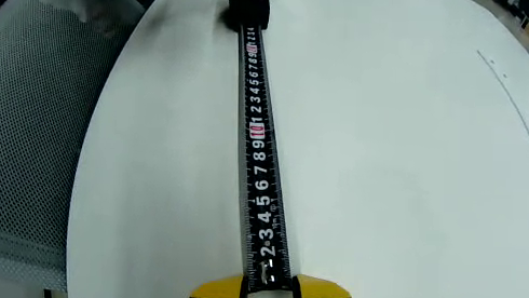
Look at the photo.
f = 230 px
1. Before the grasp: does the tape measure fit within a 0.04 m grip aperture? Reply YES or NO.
YES
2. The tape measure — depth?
0.116 m
